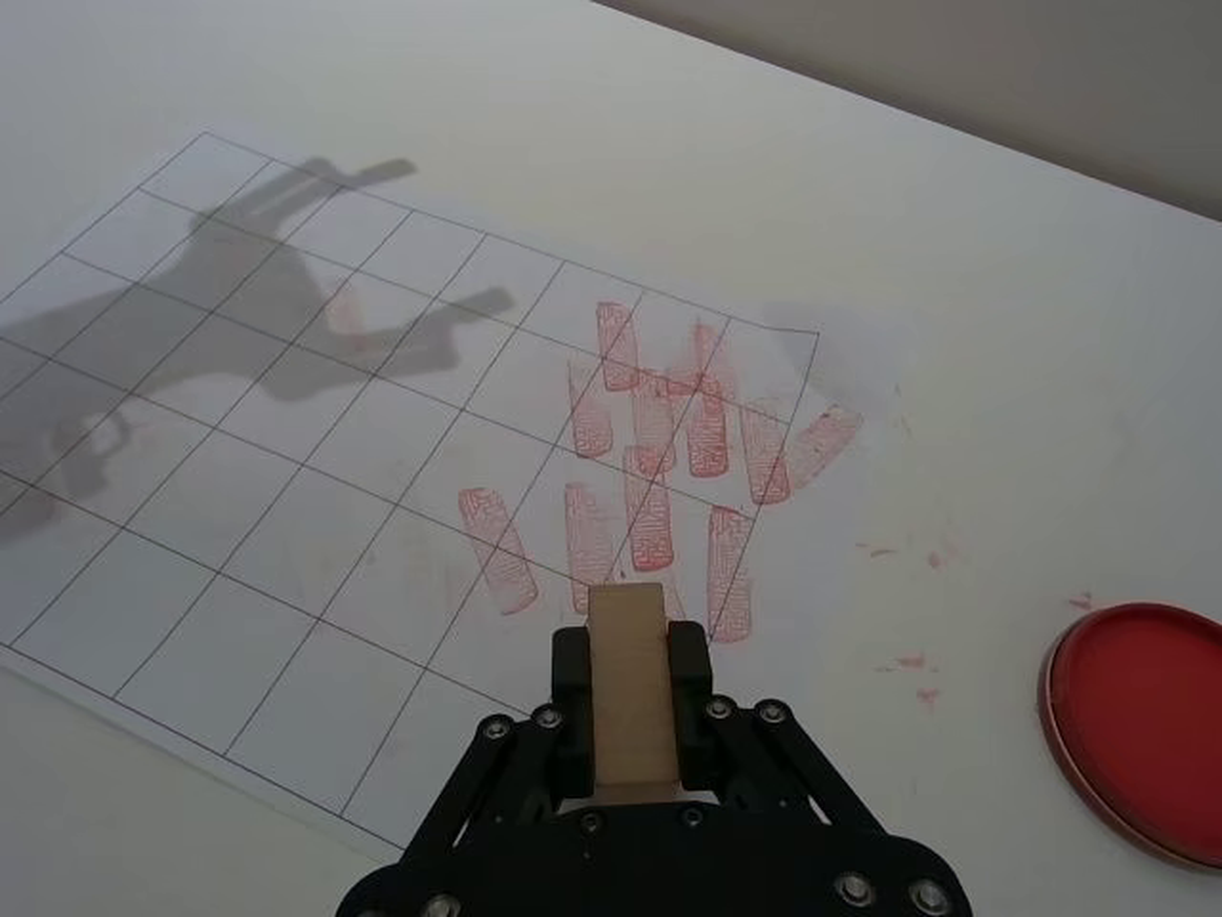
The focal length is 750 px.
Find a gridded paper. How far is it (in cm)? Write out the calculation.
Pixel: (337, 434)
Endpoints: (288, 804), (494, 233)
Size in the image = √((494 − 288)² + (804 − 233)²) = 607 px
True size ≈ 18.9 cm
Depth = focal length × true size ÷ size in the image = 750 × 18.9 ÷ 607 = 23.4 cm
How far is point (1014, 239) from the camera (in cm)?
28.5
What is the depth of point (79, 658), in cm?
19.2
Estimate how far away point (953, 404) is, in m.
0.242
